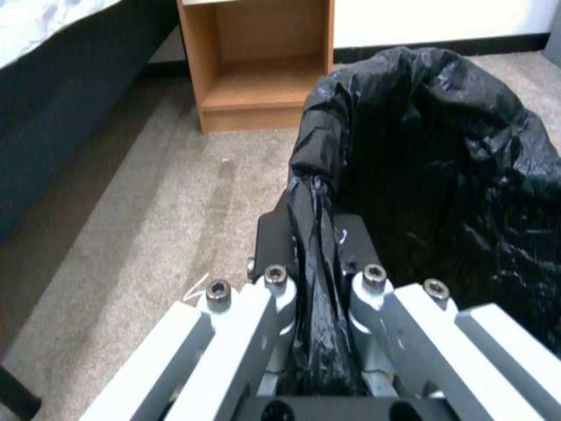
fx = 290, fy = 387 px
the point at <532, 156> vs the point at <142, 145> nearer camera: The point at <532, 156>.
estimated depth of the point at <18, 315>: 21.5 in.
camera depth of the point at <317, 42>: 41.0 in.
distant one of the point at <225, 76>, the point at <374, 106>: The point at <225, 76>.
the point at <373, 17> camera range: 42.5 in.
3D dist the point at <225, 76> to the point at <532, 156>: 37.1 in.
